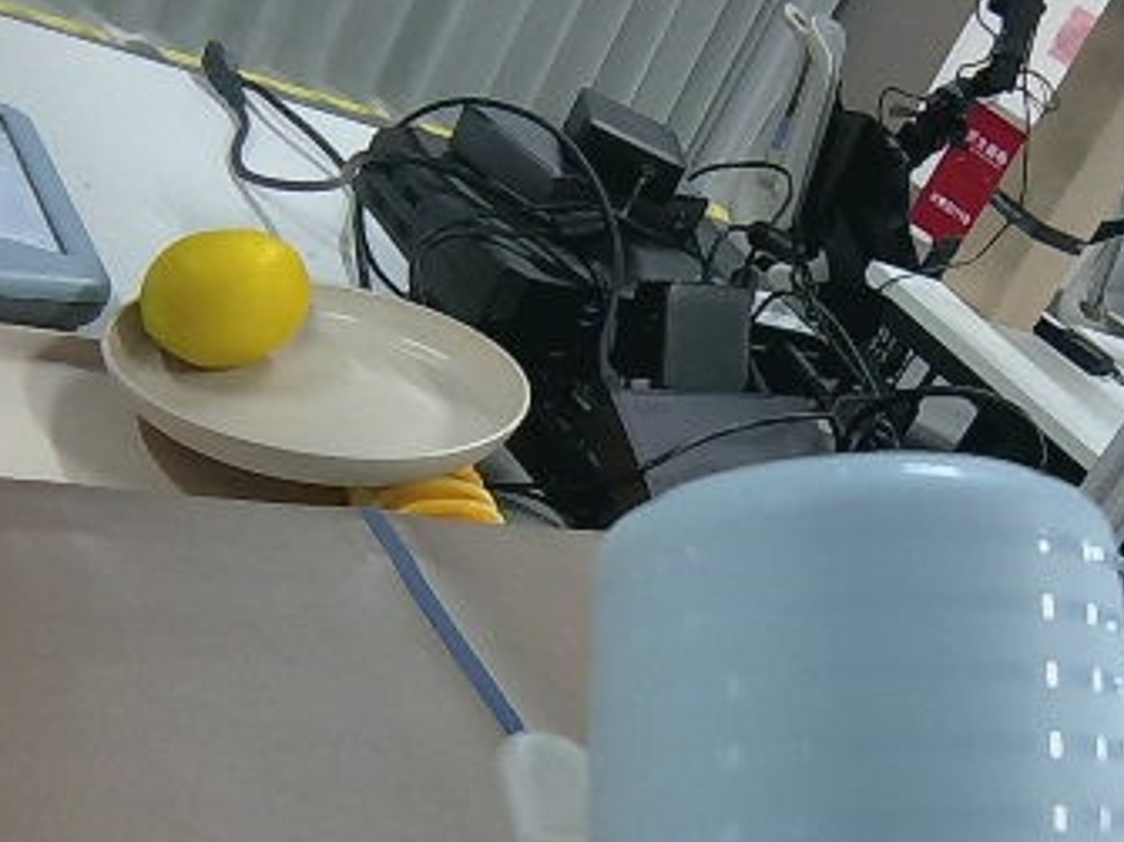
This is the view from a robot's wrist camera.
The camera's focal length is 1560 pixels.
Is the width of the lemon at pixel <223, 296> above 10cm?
No
